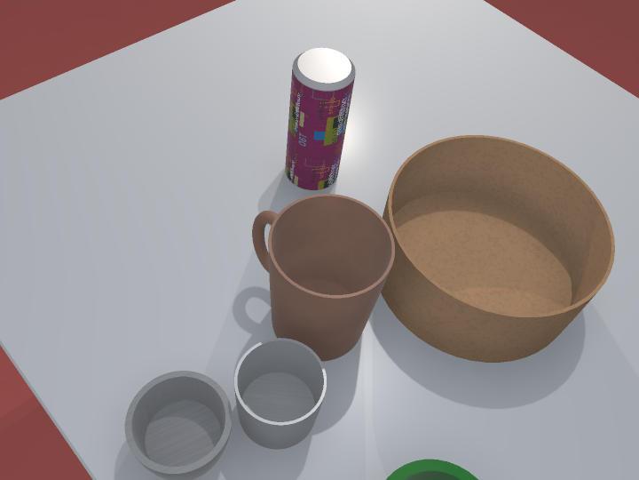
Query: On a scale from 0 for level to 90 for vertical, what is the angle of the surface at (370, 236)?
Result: 87°
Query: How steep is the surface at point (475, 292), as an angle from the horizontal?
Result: 0°
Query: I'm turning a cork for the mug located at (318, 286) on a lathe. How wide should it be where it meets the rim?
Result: 8.6 cm
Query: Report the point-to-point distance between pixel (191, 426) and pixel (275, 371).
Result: 7.5 cm
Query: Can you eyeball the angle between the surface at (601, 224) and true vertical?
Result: 0°
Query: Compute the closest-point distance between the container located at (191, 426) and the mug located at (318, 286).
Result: 6.7 cm
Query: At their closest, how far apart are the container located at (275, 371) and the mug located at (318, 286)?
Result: 1.2 cm
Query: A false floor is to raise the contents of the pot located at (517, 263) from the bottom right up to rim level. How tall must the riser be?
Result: 7.5 cm
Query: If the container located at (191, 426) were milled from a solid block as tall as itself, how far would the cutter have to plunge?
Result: 3.4 cm
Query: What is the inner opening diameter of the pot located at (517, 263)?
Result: 18.1 cm
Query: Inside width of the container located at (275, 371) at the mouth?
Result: 6.0 cm
